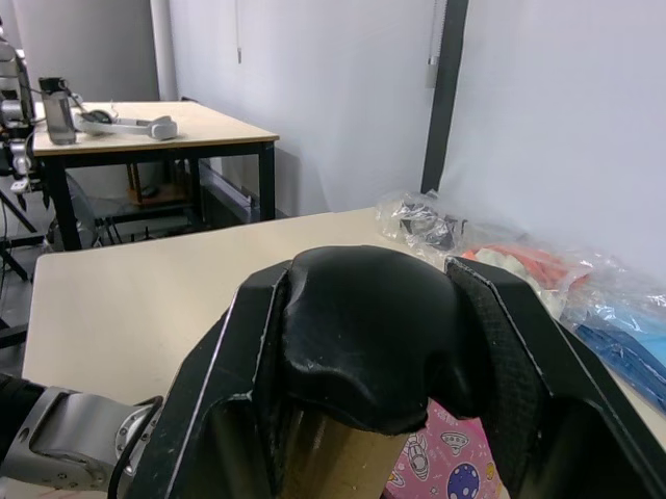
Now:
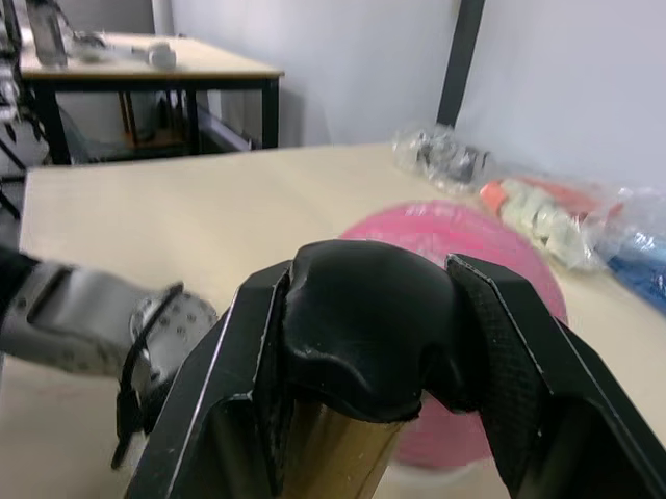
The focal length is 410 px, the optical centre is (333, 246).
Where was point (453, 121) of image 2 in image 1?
[436, 183]
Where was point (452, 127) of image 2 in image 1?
[435, 191]
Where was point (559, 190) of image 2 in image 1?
[529, 259]
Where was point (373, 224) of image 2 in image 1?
hidden
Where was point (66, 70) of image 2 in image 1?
[74, 145]
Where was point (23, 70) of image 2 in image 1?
[35, 148]
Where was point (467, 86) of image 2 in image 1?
[447, 152]
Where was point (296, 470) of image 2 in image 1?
on the gripper
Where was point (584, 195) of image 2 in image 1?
[553, 264]
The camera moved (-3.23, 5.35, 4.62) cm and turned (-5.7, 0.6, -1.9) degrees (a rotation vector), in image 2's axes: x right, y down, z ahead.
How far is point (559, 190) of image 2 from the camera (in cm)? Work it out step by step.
In image 1: (529, 259)
Lens distortion: small
Without the rotation = (529, 259) rotated by (5.7, -0.6, 1.9) degrees = (524, 225)
Shift in x = 524 − 559 = -35 px
Pixels from centre = 524 − 333 = 191 px
Depth = (focal length × move right − pixels from centre × move ahead) ÷ shift = (410 × (-3.23) − 191 × 4.62) ÷ (-35) = (-1324.3 − 882.42) ÷ (-35) = -2206.72 ÷ (-35) = 63.0 cm
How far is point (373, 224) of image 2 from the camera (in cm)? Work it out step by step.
In image 1: hidden, so can't triangulate
Estimated depth ≈ 25.8 cm
